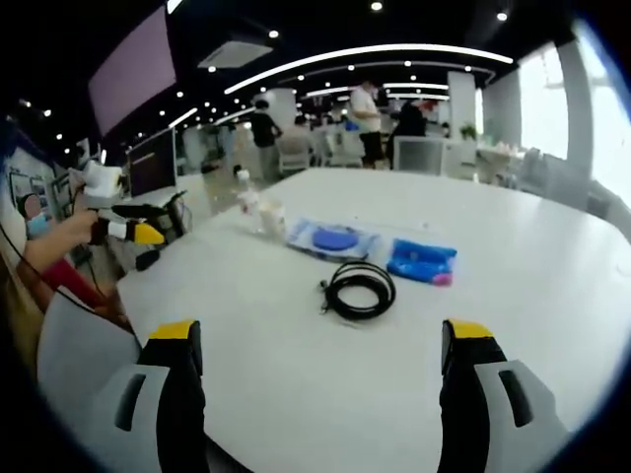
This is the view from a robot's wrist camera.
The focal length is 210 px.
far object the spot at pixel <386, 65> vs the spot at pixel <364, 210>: spot at pixel <386, 65>
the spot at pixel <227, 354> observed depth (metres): 0.24
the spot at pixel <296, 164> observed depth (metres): 3.06
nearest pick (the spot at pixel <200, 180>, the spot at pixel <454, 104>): spot at pixel <200, 180>
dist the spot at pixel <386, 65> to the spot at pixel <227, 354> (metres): 5.94
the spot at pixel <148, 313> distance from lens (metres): 0.31
